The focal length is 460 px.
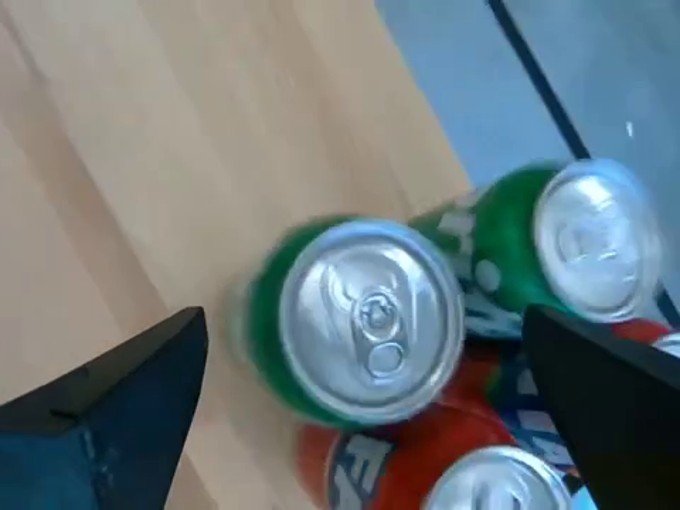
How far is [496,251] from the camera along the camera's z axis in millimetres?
156

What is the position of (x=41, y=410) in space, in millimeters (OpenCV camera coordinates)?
(-40, 21, 59)

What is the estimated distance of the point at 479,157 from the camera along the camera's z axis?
1.476 metres

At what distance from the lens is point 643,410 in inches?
2.89

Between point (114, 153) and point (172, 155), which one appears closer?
point (172, 155)

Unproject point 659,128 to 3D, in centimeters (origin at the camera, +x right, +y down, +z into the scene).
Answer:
(120.6, -48.0, 178.1)

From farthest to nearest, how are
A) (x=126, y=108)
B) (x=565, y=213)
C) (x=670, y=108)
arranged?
(x=670, y=108)
(x=126, y=108)
(x=565, y=213)

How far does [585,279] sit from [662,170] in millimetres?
1987

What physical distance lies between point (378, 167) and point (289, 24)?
0.100m

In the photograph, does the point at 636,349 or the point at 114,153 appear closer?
the point at 636,349

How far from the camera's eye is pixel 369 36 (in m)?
0.285

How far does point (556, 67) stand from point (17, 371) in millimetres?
1815

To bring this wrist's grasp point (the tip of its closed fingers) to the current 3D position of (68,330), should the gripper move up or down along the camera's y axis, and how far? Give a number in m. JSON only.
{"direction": "down", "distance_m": 0.038}

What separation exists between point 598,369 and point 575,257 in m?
0.079

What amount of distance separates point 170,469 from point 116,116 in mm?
301

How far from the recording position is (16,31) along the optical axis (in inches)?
13.68

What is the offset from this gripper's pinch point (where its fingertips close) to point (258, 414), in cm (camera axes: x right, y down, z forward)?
(-7.2, 11.2, 26.1)

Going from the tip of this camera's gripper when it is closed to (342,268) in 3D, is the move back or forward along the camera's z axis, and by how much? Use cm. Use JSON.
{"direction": "forward", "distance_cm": 3.0}

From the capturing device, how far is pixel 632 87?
176.1 centimetres

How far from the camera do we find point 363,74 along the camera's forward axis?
280mm

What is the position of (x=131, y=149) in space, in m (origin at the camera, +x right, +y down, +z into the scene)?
(-0.140, -0.071, 0.300)

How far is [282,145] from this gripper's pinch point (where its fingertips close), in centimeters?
17.5

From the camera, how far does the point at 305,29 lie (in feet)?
0.890

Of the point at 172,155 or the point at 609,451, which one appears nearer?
the point at 609,451

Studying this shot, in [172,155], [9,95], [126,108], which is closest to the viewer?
[172,155]

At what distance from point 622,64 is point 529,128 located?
555 millimetres

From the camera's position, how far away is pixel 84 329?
335mm
